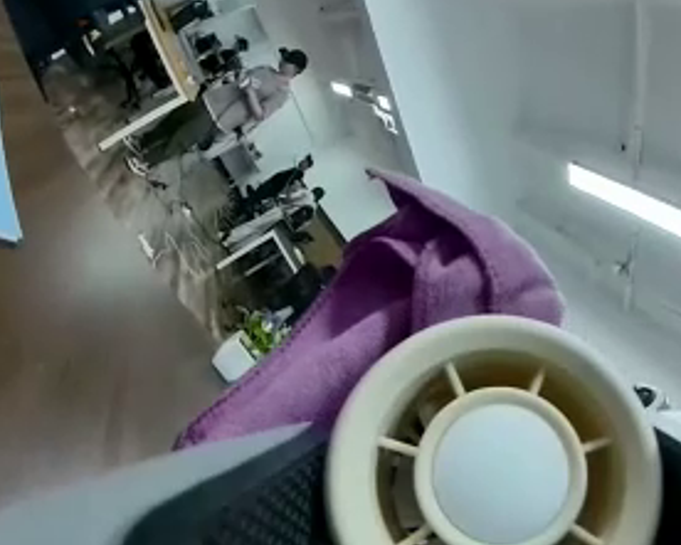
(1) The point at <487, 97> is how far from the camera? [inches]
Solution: 118 inches
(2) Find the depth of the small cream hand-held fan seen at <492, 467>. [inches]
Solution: 3 inches
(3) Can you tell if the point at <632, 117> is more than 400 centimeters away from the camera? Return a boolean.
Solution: false
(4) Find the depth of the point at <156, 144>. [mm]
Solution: 3070 millimeters
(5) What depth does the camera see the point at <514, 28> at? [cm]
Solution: 267 centimeters
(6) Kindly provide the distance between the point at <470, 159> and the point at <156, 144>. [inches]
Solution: 108 inches
